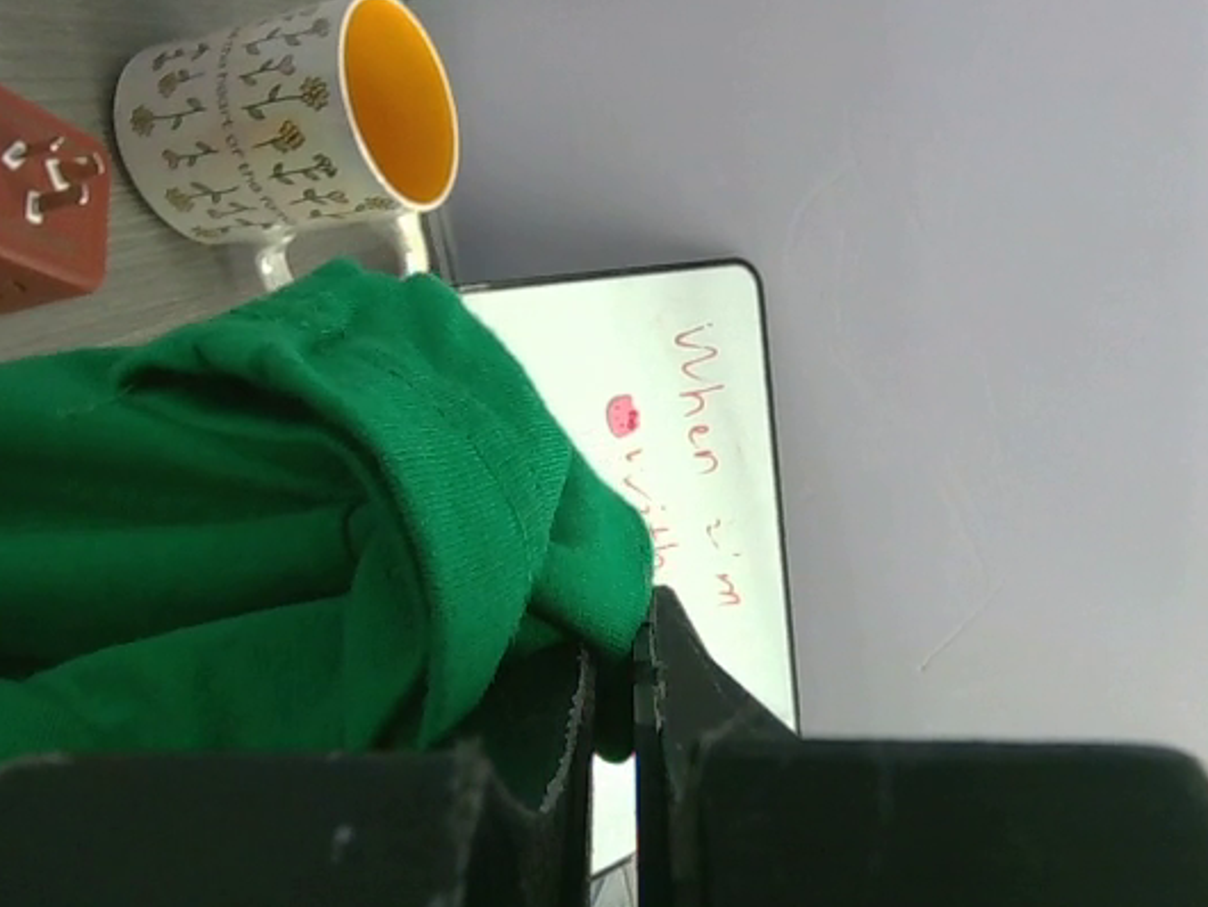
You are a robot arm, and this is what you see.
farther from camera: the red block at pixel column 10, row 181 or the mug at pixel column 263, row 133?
mug
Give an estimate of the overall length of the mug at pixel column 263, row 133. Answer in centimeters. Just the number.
13.8
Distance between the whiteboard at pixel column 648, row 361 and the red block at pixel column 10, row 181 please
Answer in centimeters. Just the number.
39.8
